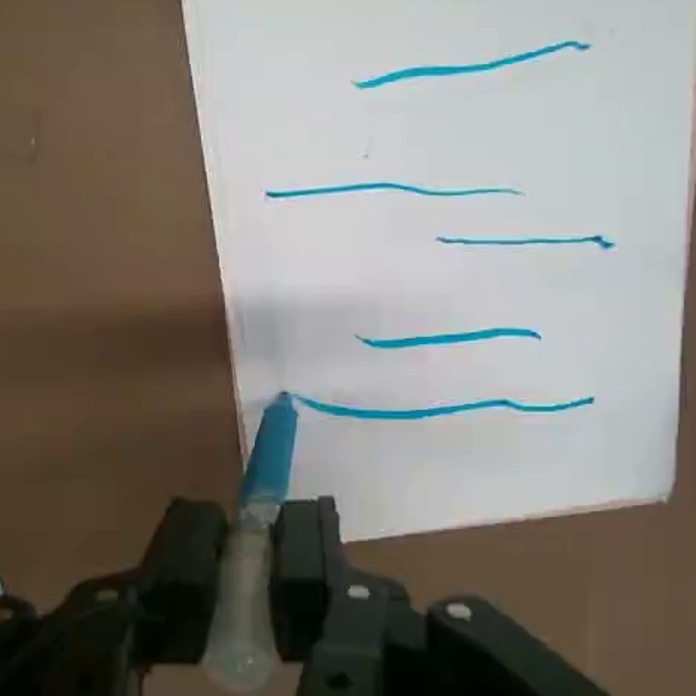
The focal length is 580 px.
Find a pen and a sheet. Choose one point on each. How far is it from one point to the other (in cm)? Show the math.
Pen: pixel (271, 455), depth ≈ 19.7 cm
Sheet: pixel (464, 474), depth ≈ 29.2 cm
Offset across the image ≈ 9.9 cm
Depth offset = 29.2 − 19.7 = 9.5 cm
Total distance = √(offset across the image² + depth offset²) = √(9.9² + 9.5²) = 13.7 cm
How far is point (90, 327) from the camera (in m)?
0.260
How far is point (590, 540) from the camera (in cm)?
30.9
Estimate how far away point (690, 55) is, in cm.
25.0
